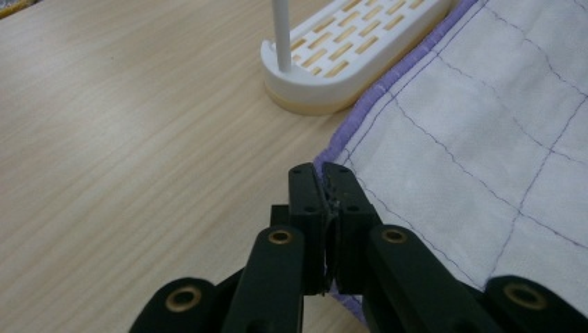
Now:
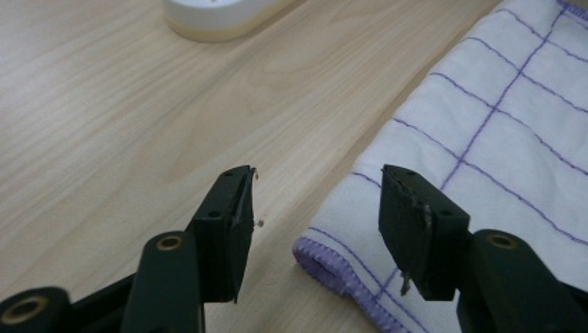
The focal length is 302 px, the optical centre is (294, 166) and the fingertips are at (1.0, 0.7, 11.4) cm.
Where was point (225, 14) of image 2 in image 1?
[337, 88]
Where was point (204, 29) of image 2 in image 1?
[312, 104]
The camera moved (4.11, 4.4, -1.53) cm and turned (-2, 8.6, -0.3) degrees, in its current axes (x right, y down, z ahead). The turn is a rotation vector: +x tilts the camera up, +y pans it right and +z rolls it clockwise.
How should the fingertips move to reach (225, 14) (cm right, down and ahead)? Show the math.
Match in image 1: (337, 88)
Lens distortion: small
Without the rotation = (337, 88) rotated by (2, -8.6, 0.3) degrees = (292, 78)
Parallax in x = 292 − 225 = 67 px
Pixels from centre = 292 − 294 = -2 px
Depth = (focal length × move right − pixels from centre × move ahead) ÷ parallax = (302 × 4.11 − (-2) × (-1.53)) ÷ 67 = (1241.22 − 3.06) ÷ 67 = 1238.16 ÷ 67 = 18.5 cm
Right of the camera = (x − centre x) × depth ÷ focal length = (225 − 294) × 18.5 ÷ 302 = -4.2 cm
Down from the camera = (y − centre y) × depth ÷ focal length = (14 − 166) × 18.5 ÷ 302 = -9.3 cm
From the fingertips = (right, down, depth) − fingertips = (-4.2, -9.3, 18.5) − (1.0, 0.7, 11.4) = (-5.2, -10.0, 7.1) cm
Would the fingertips close on that exact spot? no
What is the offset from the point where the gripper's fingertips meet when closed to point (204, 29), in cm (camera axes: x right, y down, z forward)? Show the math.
Match in image 1: (312, 104)
Lens distortion: small
Without the rotation = (312, 104) rotated by (2, -8.6, 0.3) degrees = (267, 93)
Parallax in y = 93 − 29 = 64 px
Pixels from centre = 93 − 166 = -73 px
Depth = (focal length × move down − pixels from centre × move ahead) ÷ parallax = (302 × 4.4 − (-73) × (-1.53)) ÷ 64 = (1328.8 − 111.69) ÷ 64 = 1217.11 ÷ 64 = 19.0 cm
Right of the camera = (x − centre x) × depth ÷ focal length = (204 − 294) × 19.0 ÷ 302 = -5.7 cm
Down from the camera = (y − centre y) × depth ÷ focal length = (29 − 166) × 19.0 ÷ 302 = -8.6 cm
From the fingertips = (right, down, depth) − fingertips = (-5.7, -8.6, 19.0) − (1.0, 0.7, 11.4) = (-6.7, -9.3, 7.6) cm
Would the fingertips close on that exact spot? no
